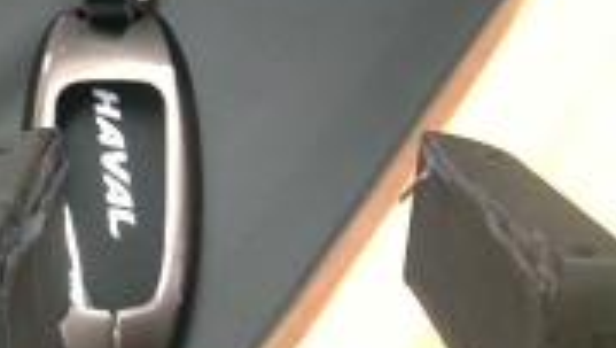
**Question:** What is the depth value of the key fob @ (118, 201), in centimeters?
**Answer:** It's about 16.5 cm away.

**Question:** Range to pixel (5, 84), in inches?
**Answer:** It's about 7.3 in away.

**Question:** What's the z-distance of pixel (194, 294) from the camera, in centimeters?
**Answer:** The camera is 16.6 cm from pixel (194, 294).

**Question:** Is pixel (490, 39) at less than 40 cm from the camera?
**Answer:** yes

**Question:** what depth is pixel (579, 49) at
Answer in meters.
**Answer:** That's 0.231 m.

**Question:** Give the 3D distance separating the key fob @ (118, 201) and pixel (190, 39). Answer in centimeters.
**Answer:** 5.9 cm

